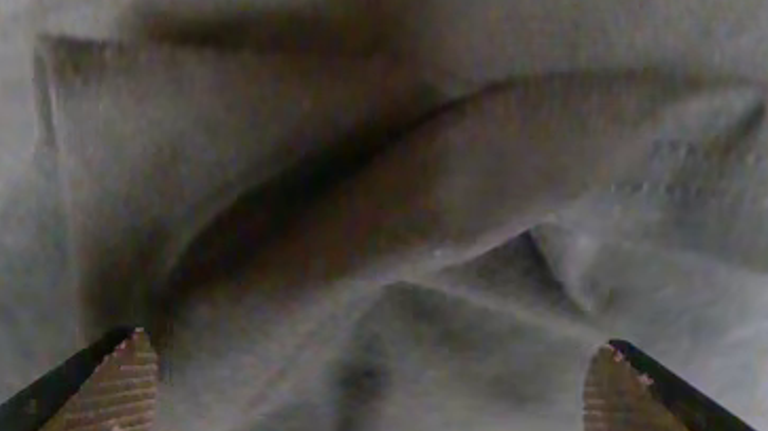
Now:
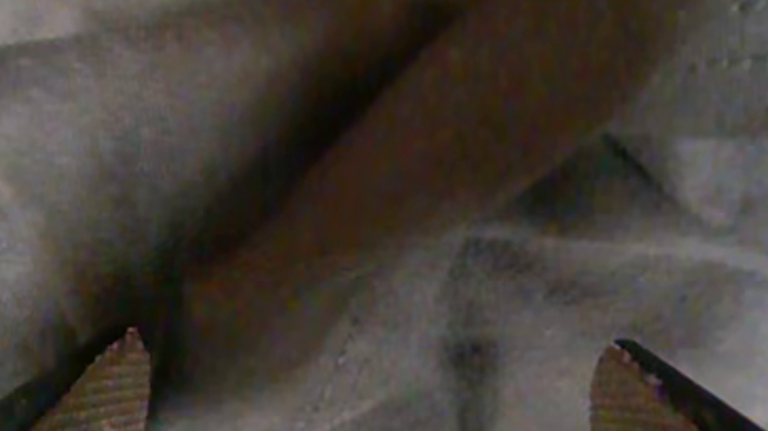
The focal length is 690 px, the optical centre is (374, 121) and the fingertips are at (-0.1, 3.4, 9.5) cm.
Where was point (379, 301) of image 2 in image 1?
[327, 322]
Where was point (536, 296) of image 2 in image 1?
[427, 341]
